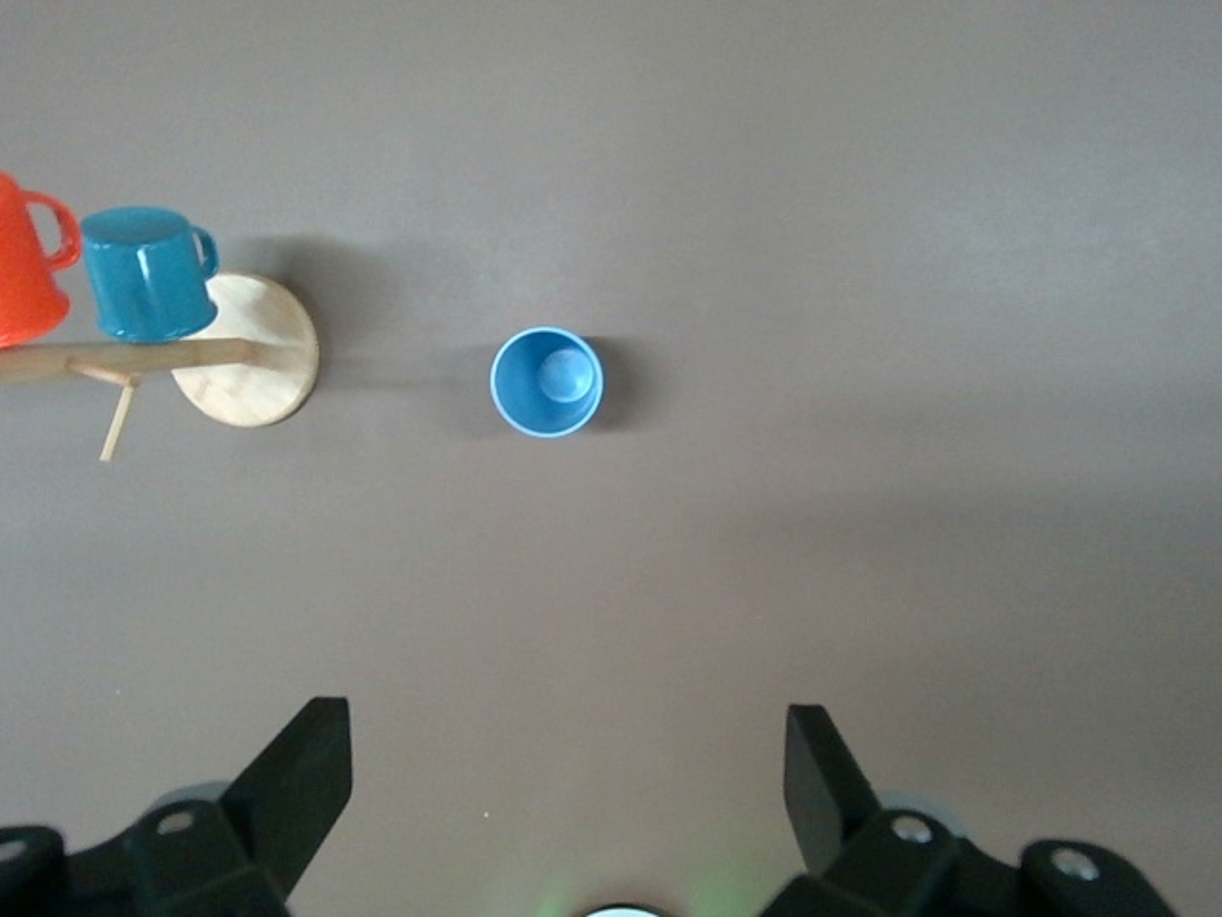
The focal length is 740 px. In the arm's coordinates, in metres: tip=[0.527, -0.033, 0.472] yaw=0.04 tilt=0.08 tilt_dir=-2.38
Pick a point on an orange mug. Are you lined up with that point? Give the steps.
Orange mug: pixel (31, 300)
Where the gripper would land: (640, 459)
Gap right in the image ≈ -0.299 m
Gap up in the image ≈ 0.122 m
Image right, in the arm's axes = (cos(yaw), sin(yaw)) = (cos(0.04), sin(0.04)) = (0.999, 0.040)
Image up, in the arm's axes = (-sin(yaw), cos(yaw)) = (-0.040, 0.999)
Move = gap right × image right + gap up × image up = -0.299 × (0.999, 0.040) + 0.122 × (-0.040, 0.999) = (-0.304, 0.110) m
New position = tip + move = (0.527, -0.033) + (-0.304, 0.110) = (0.223, 0.077) m
Length of the move = √((-0.304)² + 0.110²) = 0.323 m
Lined up (within 0.02 m)? 0.323 ≥ 0.02, so no
